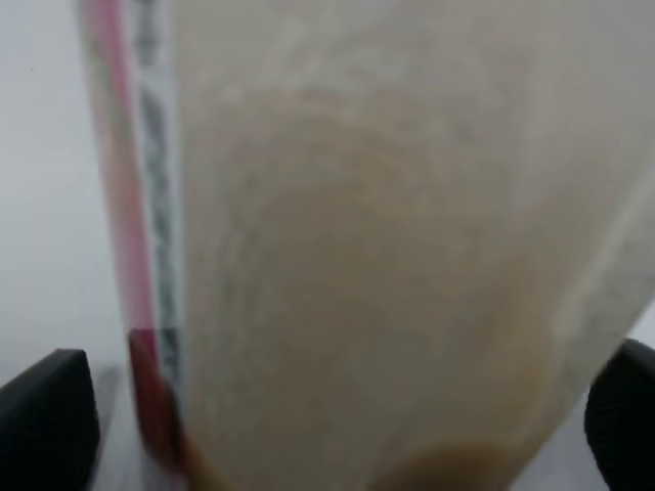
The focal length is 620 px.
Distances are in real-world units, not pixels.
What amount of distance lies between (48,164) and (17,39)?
0.263ft

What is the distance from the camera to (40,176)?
0.202 m

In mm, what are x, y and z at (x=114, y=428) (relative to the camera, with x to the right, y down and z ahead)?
(-50, 42, 145)

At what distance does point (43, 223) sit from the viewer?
18.7 cm

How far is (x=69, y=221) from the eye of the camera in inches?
7.47

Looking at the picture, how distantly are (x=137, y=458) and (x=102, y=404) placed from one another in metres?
0.016

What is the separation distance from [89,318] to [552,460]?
0.125 metres

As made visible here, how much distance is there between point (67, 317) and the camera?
6.44 inches

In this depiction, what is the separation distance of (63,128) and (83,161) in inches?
0.77

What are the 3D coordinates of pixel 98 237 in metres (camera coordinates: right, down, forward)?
(-0.069, -0.002, 0.187)

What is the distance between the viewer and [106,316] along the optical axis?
0.166 meters

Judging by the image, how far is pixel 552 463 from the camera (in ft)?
0.529

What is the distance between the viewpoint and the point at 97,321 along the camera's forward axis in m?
0.164

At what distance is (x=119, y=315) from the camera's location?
167 mm

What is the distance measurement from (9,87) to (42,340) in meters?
0.120

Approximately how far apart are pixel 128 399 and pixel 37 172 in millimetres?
93

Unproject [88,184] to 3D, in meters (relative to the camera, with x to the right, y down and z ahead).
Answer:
(-0.078, -0.020, 0.203)

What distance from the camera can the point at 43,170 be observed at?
8.06 inches
